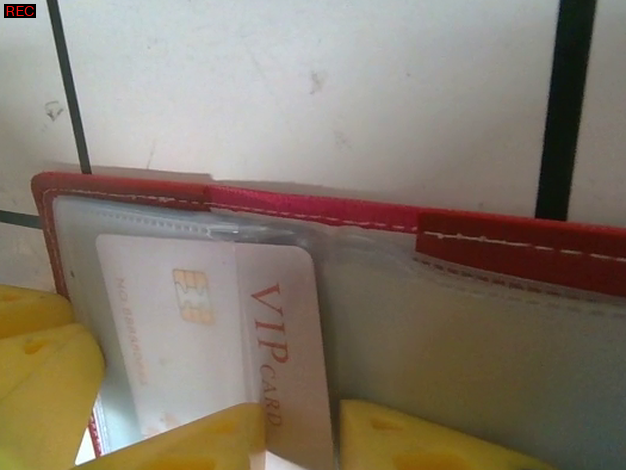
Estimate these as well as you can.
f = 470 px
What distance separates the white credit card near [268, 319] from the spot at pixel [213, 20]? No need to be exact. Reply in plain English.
Straight-line distance, the white credit card near [268, 319] to the spot at pixel [213, 20]: 5 centimetres.
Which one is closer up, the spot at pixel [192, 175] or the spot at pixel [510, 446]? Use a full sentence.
Of the spot at pixel [192, 175] and the spot at pixel [510, 446], the one in front from the camera's view is the spot at pixel [510, 446].
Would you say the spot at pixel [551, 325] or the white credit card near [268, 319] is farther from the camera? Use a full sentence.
Comparing how far the spot at pixel [551, 325] and the white credit card near [268, 319] are from the camera, the farther is the white credit card near [268, 319].
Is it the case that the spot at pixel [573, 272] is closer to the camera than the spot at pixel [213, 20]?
Yes
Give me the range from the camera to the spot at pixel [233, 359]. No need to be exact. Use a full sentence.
The camera sees the spot at pixel [233, 359] at a depth of 9 centimetres.
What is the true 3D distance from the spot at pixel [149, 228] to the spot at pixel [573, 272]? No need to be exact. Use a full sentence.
The actual distance between the spot at pixel [149, 228] and the spot at pixel [573, 272] is close to 8 centimetres.
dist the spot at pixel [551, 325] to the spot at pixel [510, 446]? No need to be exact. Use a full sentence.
In the real scene, the spot at pixel [551, 325] and the spot at pixel [510, 446] are separated by 2 centimetres, point to point.
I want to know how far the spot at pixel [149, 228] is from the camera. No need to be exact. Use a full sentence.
Seen from the camera, the spot at pixel [149, 228] lies at a depth of 10 centimetres.
